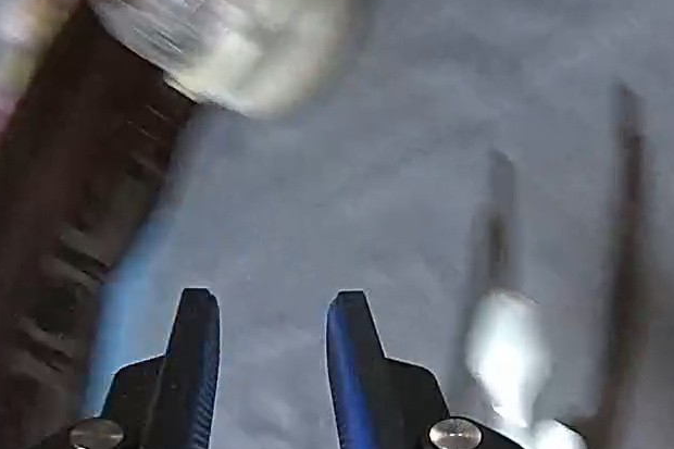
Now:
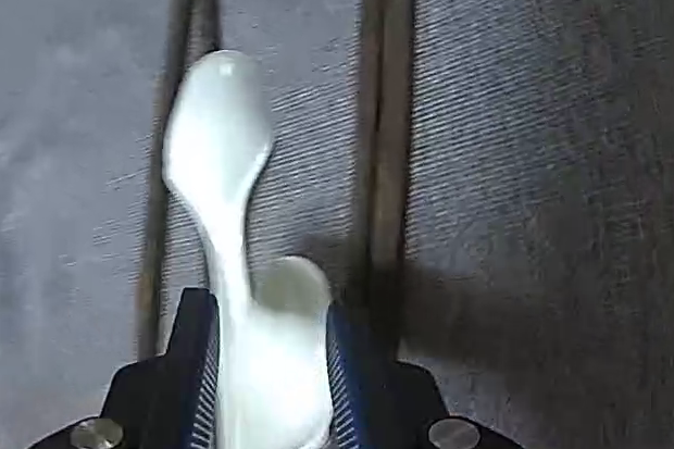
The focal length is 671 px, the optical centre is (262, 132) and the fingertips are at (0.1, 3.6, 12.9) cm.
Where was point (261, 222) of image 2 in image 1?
[535, 412]
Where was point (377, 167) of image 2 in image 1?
[611, 385]
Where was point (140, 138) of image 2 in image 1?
[444, 348]
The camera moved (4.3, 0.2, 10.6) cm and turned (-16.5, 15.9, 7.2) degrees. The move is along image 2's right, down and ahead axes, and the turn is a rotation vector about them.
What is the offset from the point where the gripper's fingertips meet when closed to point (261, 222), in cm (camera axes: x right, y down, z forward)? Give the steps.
In image 1: (535, 412)
Lens distortion: too large to triangulate
Depth by eye ≈ 16.4 cm
Right of the camera = (x - centre x) * depth / focal length = (261 - 262) * 16.4 / 671 = 0.0 cm
Down from the camera = (y - centre y) * depth / focal length = (222 - 132) * 16.4 / 671 = 2.2 cm
Offset = (right, down, depth) - fingertips = (0.0, 2.2, 16.4) - (0.1, 3.6, 12.9) = (-0.1, -1.4, 3.5) cm
Between the fingers? no
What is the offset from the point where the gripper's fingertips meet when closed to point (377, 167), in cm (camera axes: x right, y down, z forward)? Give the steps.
In image 1: (611, 385)
Lens distortion: too large to triangulate
Depth by eye ≈ 14.4 cm
Right of the camera = (x - centre x) * depth / focal length = (377 - 262) * 14.4 / 671 = 2.5 cm
Down from the camera = (y - centre y) * depth / focal length = (167 - 132) * 14.4 / 671 = 0.8 cm
Offset = (right, down, depth) - fingertips = (2.5, 0.8, 14.4) - (0.1, 3.6, 12.9) = (2.4, -2.8, 1.5) cm
Between the fingers? no
